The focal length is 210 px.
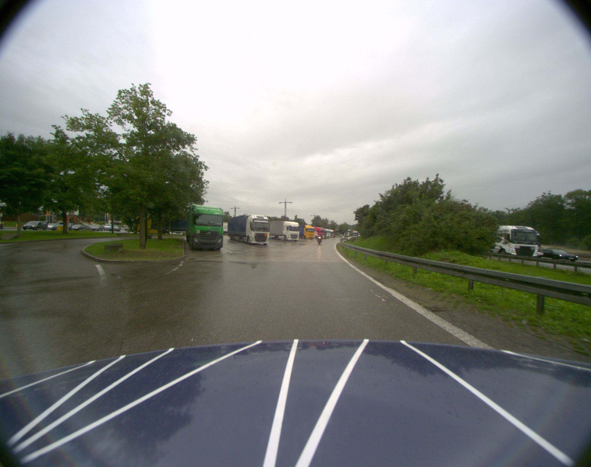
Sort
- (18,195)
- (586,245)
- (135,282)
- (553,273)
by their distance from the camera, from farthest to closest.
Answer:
(586,245), (18,195), (553,273), (135,282)

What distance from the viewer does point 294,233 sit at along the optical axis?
41.3m

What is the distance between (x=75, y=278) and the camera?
7.46 m

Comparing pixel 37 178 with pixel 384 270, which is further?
pixel 37 178

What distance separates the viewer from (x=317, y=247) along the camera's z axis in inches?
948

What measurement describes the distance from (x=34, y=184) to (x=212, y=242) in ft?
66.4

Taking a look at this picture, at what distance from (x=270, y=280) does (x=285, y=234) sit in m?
35.1

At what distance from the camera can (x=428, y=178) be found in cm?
1468

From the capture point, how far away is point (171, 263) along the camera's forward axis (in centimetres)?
1106

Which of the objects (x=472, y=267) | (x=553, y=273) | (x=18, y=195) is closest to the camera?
(x=472, y=267)

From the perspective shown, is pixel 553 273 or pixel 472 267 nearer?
pixel 472 267

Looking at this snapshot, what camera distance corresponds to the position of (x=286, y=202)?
5430cm

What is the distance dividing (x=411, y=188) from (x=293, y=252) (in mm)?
10140

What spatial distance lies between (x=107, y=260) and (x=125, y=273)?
3049mm

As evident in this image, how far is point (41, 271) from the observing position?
338 inches

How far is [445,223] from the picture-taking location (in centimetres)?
1054

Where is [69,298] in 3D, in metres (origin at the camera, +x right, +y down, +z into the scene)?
(-5.90, 1.62, 5.40)

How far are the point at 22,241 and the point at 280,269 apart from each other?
986 inches

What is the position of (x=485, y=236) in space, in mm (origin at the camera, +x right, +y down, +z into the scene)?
(8428, 40, 9253)

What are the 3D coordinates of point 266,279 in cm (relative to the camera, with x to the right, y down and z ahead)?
(-108, 159, 750)

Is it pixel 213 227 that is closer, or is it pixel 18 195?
pixel 213 227

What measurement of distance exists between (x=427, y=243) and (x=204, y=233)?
15.6m

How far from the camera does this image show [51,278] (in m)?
7.50
